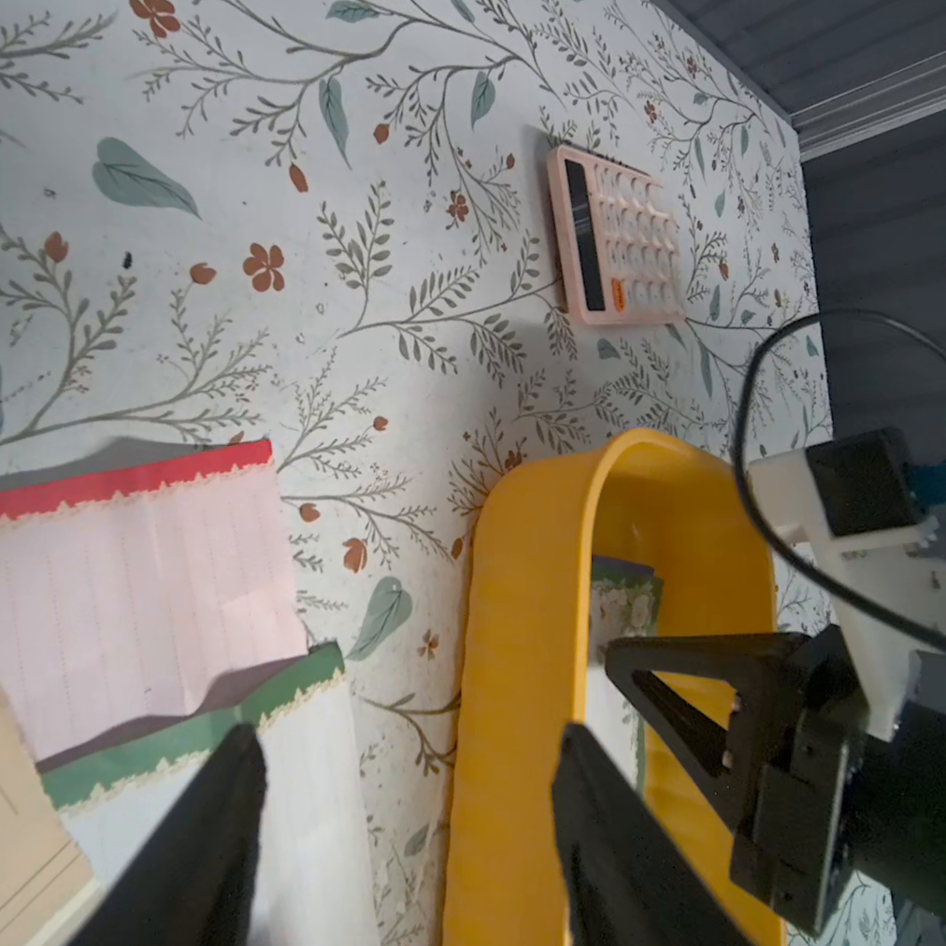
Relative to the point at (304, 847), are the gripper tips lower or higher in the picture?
higher

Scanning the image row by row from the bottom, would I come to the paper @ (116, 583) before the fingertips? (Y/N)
N

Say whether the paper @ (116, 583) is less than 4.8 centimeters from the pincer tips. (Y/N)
N

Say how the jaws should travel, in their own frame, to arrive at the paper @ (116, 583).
7.7 centimeters left / 2.9 centimeters down / 6.7 centimeters forward

